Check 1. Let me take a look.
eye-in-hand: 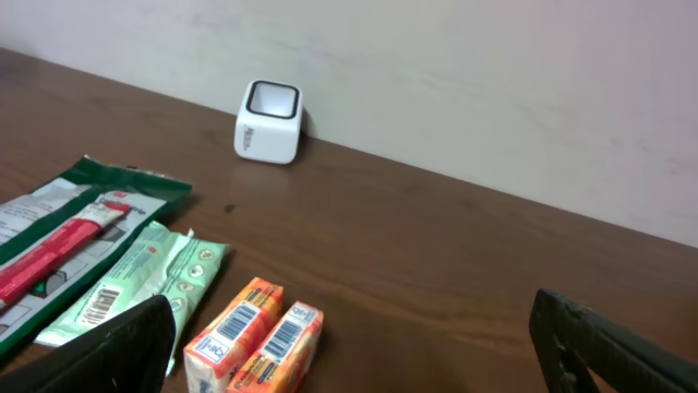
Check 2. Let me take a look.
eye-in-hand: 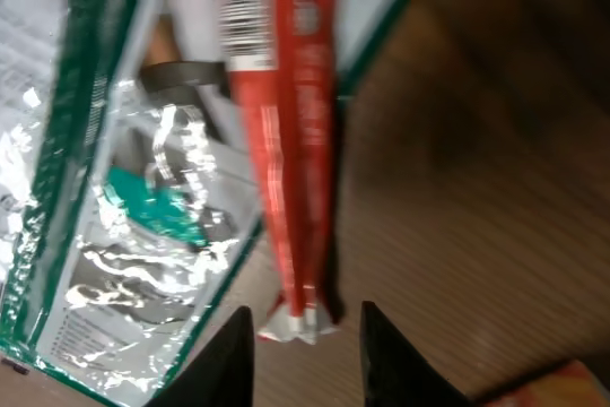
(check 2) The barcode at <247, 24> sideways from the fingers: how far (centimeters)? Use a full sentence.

The arm's lateral step to align the jaws with the barcode at <247, 24> is 1.4 cm left.

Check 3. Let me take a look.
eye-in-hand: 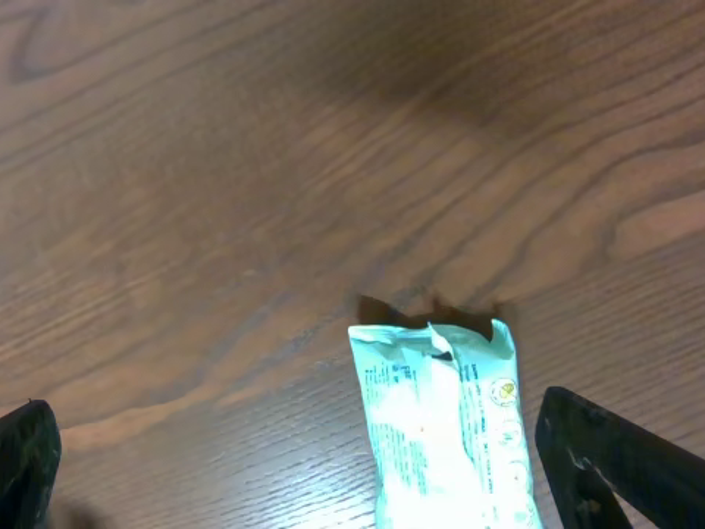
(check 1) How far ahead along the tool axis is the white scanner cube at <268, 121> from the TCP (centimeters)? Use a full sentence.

Only counting the approach direction, the white scanner cube at <268, 121> is forward of the fingertip plane by 41.5 cm.

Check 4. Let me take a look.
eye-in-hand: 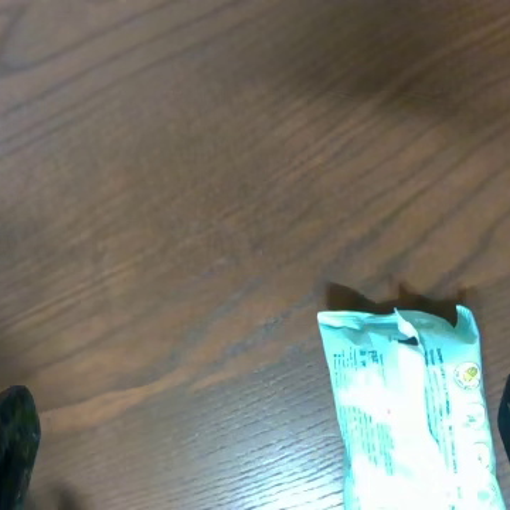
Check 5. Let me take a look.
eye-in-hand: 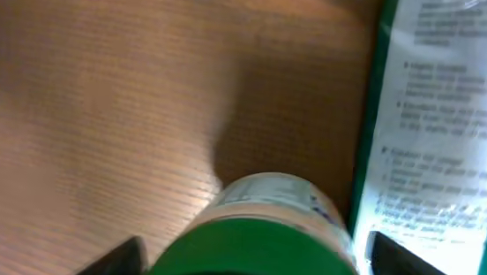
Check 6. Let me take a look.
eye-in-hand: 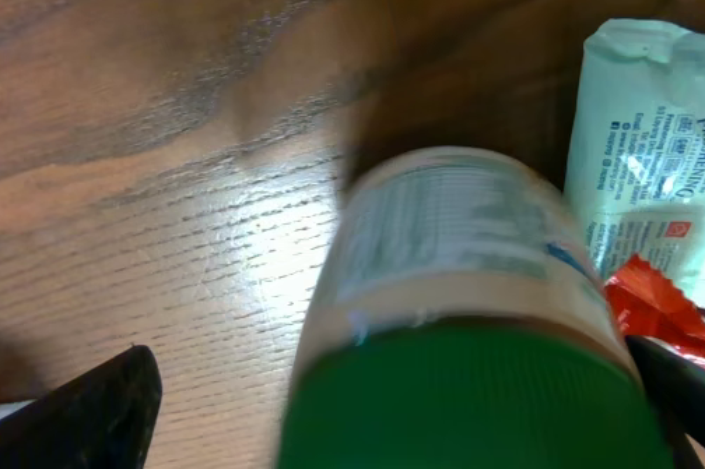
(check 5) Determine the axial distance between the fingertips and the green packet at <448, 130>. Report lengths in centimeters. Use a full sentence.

Along the gripper's pointing direction, the green packet at <448, 130> lies ahead of the fingertips by 2.7 cm.

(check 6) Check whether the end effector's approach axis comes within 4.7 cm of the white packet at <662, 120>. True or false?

False

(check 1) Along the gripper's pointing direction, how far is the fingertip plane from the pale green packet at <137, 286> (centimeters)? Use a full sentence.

The approach depth from the fingertips to the pale green packet at <137, 286> is about 13.3 cm.

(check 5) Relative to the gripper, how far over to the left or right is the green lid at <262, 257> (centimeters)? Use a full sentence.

The off-center distance of the green lid at <262, 257> from the gripper centerline is 0.3 cm right.

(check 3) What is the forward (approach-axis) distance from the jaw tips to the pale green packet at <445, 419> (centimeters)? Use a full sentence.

The fingertips would draw even with the pale green packet at <445, 419> after a forward move of 9.7 cm.

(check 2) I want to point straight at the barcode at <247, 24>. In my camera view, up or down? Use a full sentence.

To aim directly at the barcode at <247, 24>, the end effector must shift, in its own camera frame, up.

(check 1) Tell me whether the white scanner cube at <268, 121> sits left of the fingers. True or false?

True

